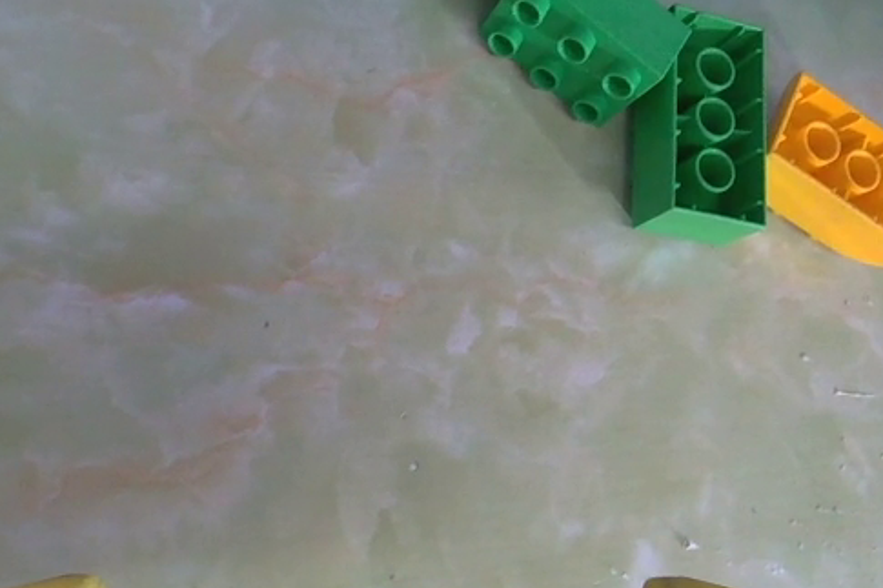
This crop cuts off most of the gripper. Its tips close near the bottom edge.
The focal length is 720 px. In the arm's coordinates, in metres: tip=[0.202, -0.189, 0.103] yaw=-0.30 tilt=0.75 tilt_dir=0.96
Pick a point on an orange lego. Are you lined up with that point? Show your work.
Orange lego: at (856, 173)
Going straight down, the gripper lands at: (277, 529)
Gap right in the image ≈ 0.175 m
Gap up in the image ≈ 0.108 m
Image right, in the arm's axes = (cos(yaw), sin(yaw)) = (cos(-0.30), sin(-0.30)) = (0.955, -0.296)
Image up, in the arm's axes = (-sin(yaw), cos(yaw)) = (0.296, 0.955)
Move = gap right × image right + gap up × image up = 0.175 × (0.955, -0.296) + 0.108 × (0.296, 0.955) = (0.199, 0.051) m
Goal = tip + move = (0.202, -0.189) + (0.199, 0.051) = (0.401, -0.138) m
Distance to move = √(0.199² + 0.051²) = 0.205 m
Lined up (within 0.02 m)? 0.205 ≥ 0.02, so no
